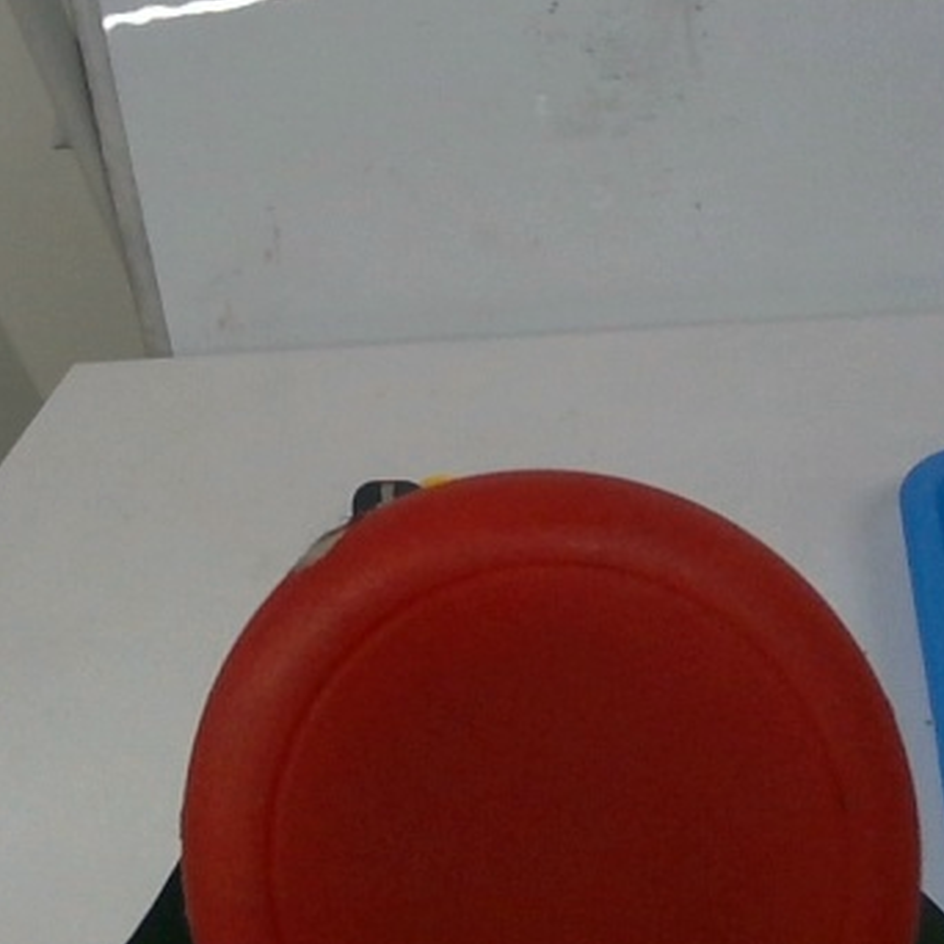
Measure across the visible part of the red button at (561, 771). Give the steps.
Real span ≈ 3.9 cm
Edge pixels: (189, 771), (909, 771)
Span in pixels = 909 − 189 = 720 px
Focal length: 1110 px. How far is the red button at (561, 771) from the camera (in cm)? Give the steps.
Distance from the camera = focal length × real span ÷ span in pixels = 1110 × 3.9 ÷ 720 = 6.0 cm
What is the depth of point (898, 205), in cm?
60.9
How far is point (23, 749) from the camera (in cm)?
51.4
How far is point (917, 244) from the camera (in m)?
0.613
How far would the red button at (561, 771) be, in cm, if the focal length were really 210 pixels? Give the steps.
Distance from the camera = focal length × real span ÷ span in pixels = 210 × 3.9 ÷ 720 = 1.1 cm
